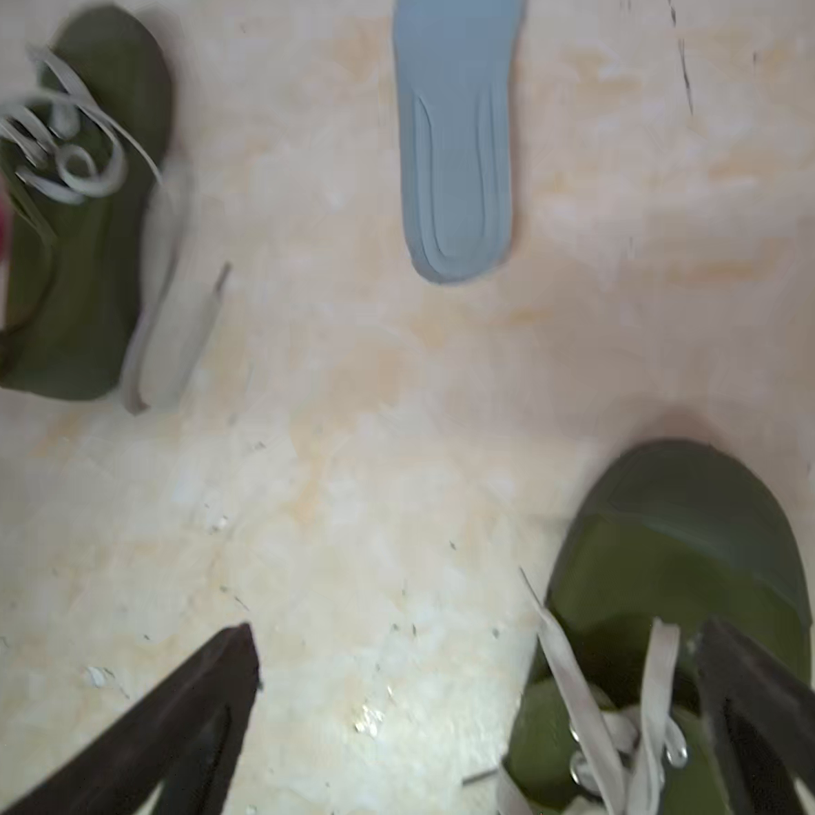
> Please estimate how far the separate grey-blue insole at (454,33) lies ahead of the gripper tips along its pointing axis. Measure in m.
0.298 m.
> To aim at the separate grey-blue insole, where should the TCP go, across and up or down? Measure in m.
Left: 0.013 m, up: 0.152 m.
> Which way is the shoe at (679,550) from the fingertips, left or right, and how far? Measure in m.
Right: 0.082 m.
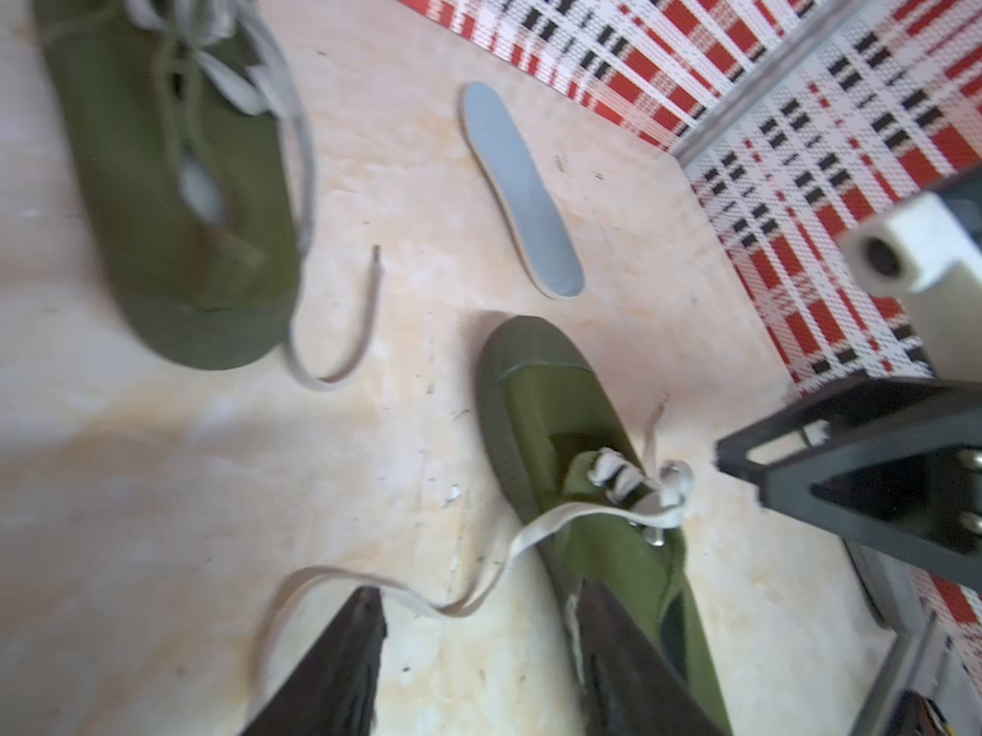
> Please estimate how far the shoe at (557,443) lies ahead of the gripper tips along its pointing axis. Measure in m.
0.129 m.
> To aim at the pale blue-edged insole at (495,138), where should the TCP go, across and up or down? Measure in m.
Right: 0.016 m, up: 0.091 m.
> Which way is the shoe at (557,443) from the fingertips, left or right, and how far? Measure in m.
Right: 0.044 m.
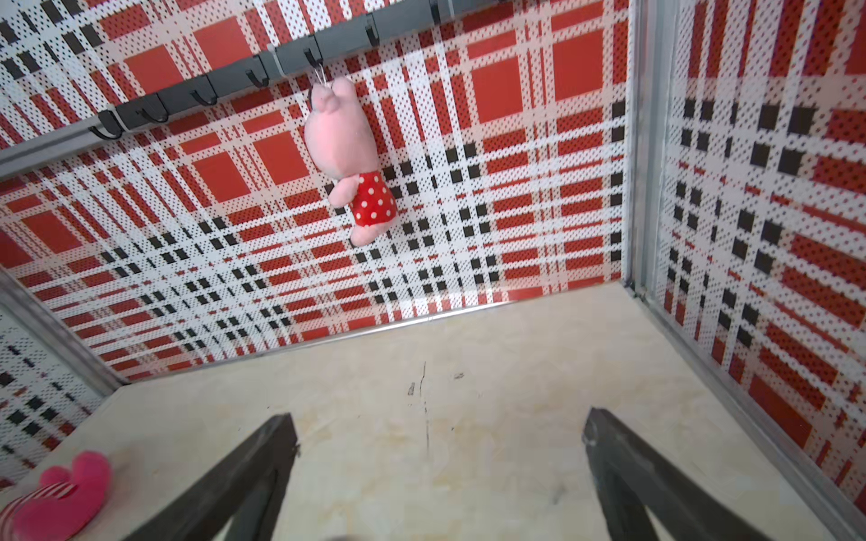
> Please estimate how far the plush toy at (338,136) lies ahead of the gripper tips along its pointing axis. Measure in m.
0.354 m.
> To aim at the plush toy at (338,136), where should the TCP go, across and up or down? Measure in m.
Left: 0.128 m, up: 0.054 m.
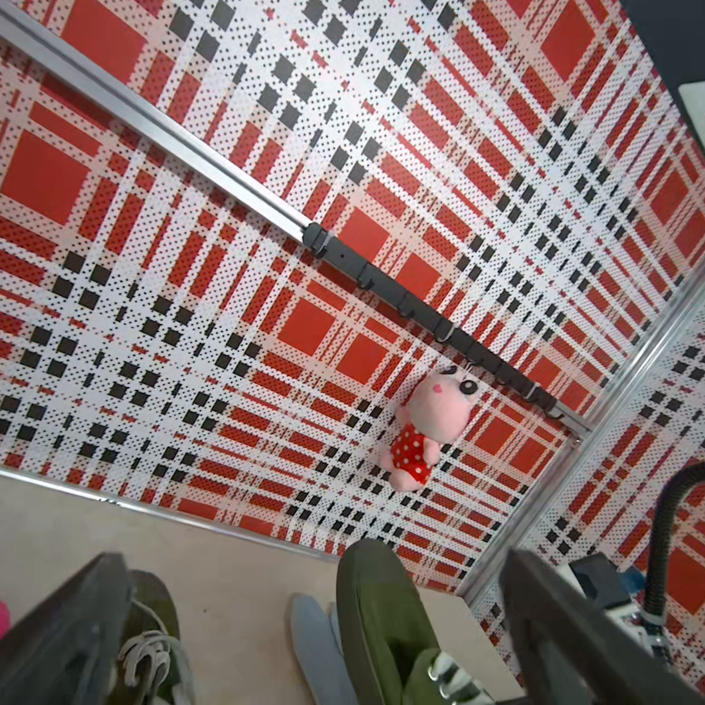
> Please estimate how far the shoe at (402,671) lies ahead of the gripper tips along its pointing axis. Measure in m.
0.094 m.
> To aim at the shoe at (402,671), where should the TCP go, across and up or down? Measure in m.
Right: 0.065 m, down: 0.236 m.
